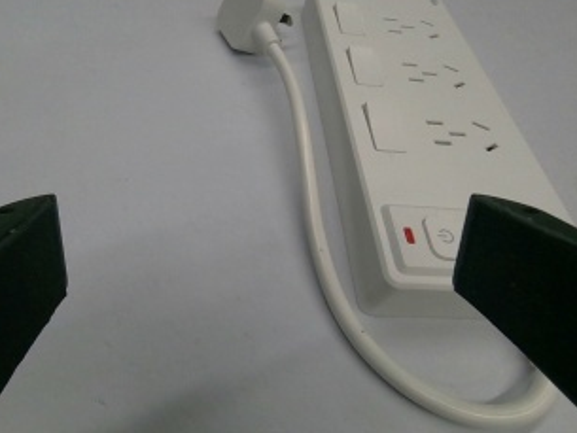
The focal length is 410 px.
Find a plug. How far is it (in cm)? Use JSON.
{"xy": [250, 8], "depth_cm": 22.7}
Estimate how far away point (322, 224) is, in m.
0.180
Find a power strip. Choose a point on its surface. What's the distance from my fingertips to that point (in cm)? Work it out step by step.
Where the fingertips would meet: pixel (267, 233), depth ≈ 11.4 cm
Power strip: pixel (422, 138), depth ≈ 18.4 cm
Forward = object depth - fingertip depth = 18.4 - 11.4 = 7.0 cm
Right of the fingertips ≈ 7.6 cm
Down from the fingertips ≈ -3.8 cm
Distance = √(forward² + right² + down²) = √(7.0² + 7.6² + (-3.8)²) = 11.0 cm
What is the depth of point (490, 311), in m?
0.082
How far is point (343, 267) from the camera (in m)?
0.168
